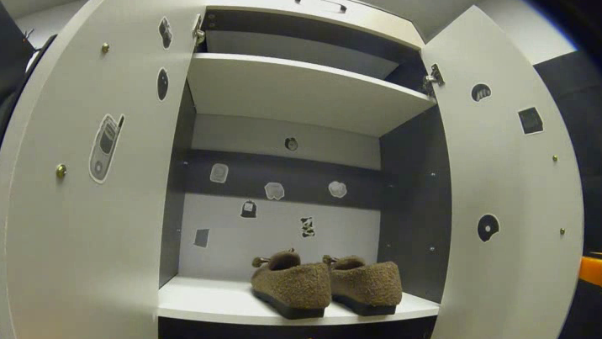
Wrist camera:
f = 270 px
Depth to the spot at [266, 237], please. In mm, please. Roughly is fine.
About 624 mm from the camera.
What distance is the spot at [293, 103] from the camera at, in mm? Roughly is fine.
Looks like 593 mm.
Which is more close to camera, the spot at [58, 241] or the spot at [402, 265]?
The spot at [58, 241] is closer to the camera.
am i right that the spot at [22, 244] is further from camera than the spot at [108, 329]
no
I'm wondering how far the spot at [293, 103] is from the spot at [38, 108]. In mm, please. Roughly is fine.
Looks like 537 mm.
